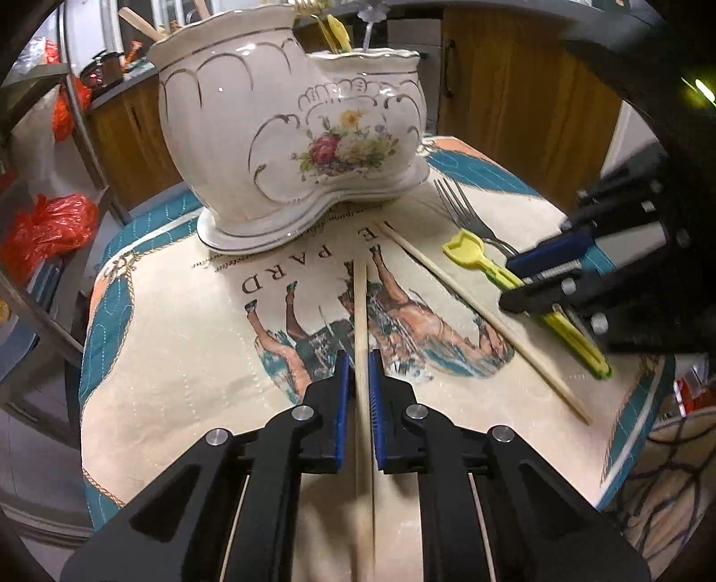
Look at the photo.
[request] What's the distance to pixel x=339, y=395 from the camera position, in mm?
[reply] It's roughly 90 mm from the lens.
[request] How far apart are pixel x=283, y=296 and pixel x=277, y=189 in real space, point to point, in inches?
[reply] Around 2.4 in, point to point.
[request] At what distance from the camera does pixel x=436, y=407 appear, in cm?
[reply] About 11.1 cm from the camera.
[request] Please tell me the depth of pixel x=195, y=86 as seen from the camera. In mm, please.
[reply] It's about 80 mm away.
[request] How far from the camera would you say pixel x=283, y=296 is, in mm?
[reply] Pixel x=283, y=296 sits about 156 mm away.
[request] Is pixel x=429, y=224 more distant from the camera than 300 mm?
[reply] No.
